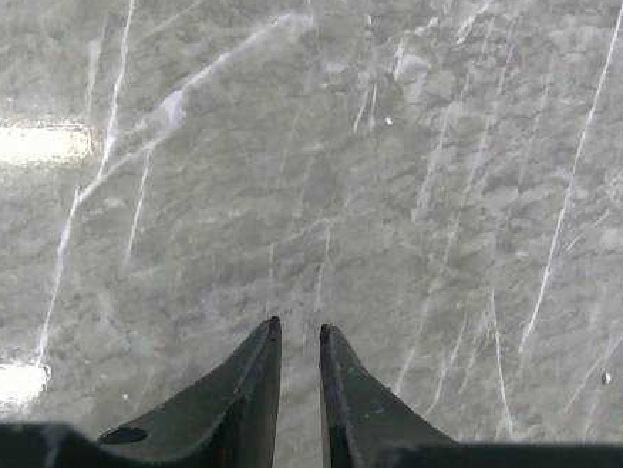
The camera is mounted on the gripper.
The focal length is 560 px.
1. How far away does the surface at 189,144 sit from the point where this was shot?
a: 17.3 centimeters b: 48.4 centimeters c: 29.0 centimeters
c
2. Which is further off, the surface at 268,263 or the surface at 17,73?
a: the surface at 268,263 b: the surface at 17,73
a
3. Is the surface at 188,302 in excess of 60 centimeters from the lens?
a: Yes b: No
b
